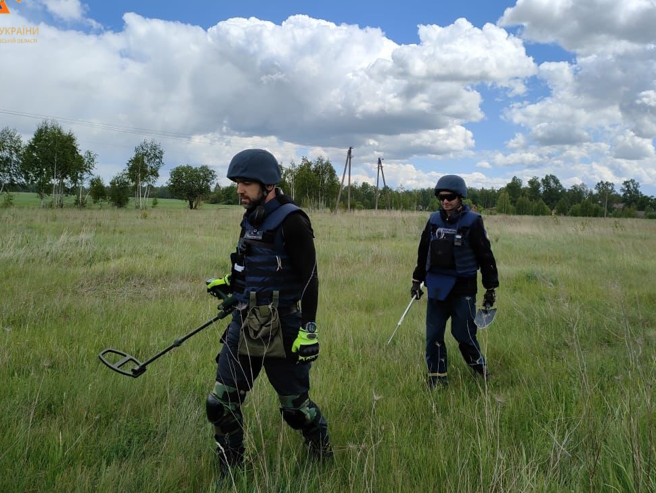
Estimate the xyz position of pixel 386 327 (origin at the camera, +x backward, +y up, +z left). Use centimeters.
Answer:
(-574, -108, -77)

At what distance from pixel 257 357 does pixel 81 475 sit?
118cm

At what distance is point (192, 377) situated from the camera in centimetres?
398

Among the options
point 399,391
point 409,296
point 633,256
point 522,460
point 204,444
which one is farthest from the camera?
point 633,256

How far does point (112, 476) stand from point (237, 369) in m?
0.90

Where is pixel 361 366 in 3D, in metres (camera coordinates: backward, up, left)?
(-4.41, -1.22, -0.35)

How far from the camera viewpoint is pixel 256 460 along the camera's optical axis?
284 centimetres

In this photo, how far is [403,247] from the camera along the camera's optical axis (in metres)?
13.5

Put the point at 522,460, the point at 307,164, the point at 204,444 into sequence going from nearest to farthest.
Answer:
the point at 522,460
the point at 204,444
the point at 307,164

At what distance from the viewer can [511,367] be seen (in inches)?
176

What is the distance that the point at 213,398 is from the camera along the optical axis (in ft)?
8.79

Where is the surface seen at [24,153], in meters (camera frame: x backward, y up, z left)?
(-44.44, 9.62, 31.46)

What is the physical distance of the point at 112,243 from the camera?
1201 cm

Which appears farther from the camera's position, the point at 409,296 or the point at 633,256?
the point at 633,256

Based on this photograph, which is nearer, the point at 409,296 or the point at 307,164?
the point at 409,296

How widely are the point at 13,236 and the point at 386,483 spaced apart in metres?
12.8

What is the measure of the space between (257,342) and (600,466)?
2.10 metres

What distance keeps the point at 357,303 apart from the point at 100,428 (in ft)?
14.8

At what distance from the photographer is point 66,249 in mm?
9952

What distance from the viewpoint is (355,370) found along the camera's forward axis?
436 centimetres

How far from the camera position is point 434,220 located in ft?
14.6

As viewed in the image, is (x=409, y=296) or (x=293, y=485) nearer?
(x=293, y=485)

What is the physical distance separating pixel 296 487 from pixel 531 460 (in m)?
1.33
